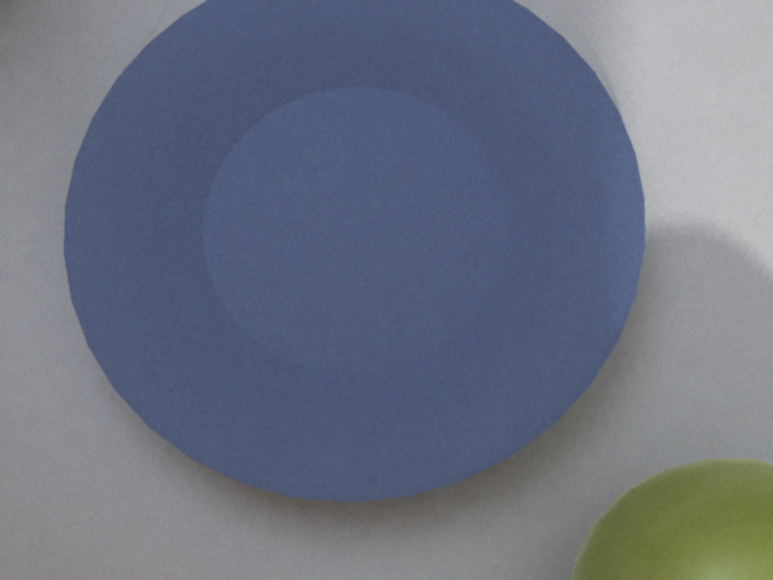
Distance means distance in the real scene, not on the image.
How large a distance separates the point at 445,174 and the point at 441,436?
80 millimetres

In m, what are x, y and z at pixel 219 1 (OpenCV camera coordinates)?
(-0.051, -0.088, 0.250)

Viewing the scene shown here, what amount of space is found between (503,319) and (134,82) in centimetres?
12.8

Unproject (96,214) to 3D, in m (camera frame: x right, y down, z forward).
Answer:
(-0.082, -0.021, 0.233)

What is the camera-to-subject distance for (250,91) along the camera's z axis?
25.3 centimetres

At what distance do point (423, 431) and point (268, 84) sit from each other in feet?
0.384

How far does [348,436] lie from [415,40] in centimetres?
12.2

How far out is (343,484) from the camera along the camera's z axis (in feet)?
0.681

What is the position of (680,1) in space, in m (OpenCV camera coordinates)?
(0.096, -0.094, 0.268)

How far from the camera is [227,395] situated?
0.221 metres

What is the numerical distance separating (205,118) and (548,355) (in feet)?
0.406

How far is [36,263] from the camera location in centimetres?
24.7

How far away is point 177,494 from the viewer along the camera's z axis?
0.742 feet

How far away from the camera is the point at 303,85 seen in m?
0.256

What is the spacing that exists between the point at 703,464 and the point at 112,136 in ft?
0.593

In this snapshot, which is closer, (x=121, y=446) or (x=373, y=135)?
(x=121, y=446)

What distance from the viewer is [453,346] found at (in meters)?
0.231

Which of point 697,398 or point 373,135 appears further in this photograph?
point 373,135

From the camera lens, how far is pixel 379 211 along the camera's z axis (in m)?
0.245

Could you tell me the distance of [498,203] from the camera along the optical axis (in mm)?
244
